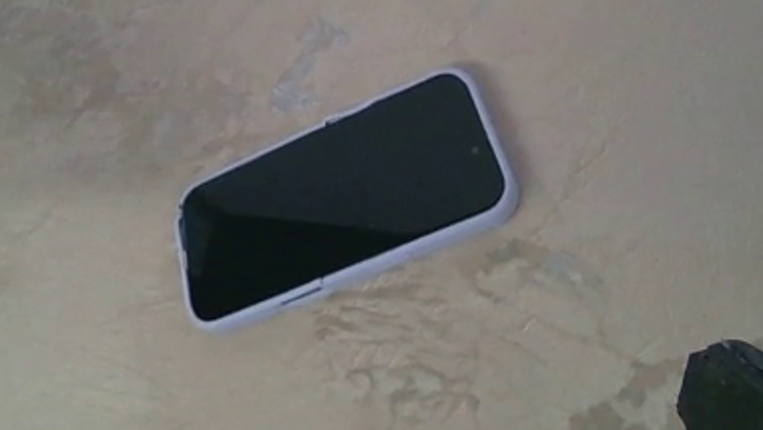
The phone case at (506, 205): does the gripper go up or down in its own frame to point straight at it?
Down
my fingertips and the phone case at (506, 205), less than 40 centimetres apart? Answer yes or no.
Yes
